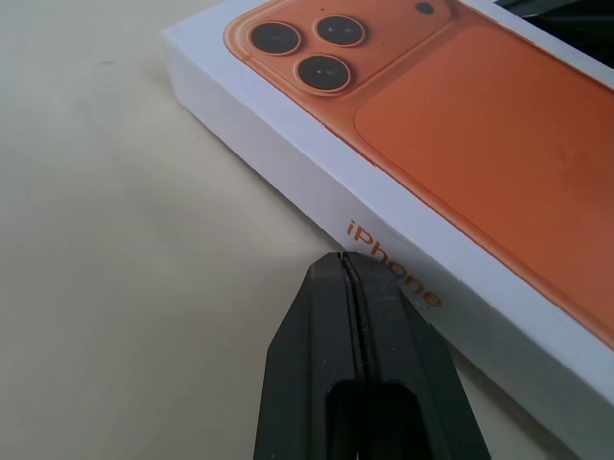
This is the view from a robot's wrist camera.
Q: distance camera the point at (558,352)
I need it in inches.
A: 2.8 in
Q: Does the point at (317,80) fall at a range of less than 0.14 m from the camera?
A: Yes
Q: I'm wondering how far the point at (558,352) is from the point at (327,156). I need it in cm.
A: 6.1 cm
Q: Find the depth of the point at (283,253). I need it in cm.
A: 10.7 cm
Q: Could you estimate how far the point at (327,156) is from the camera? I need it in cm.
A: 8.8 cm
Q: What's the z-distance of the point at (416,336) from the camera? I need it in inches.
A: 2.6 in
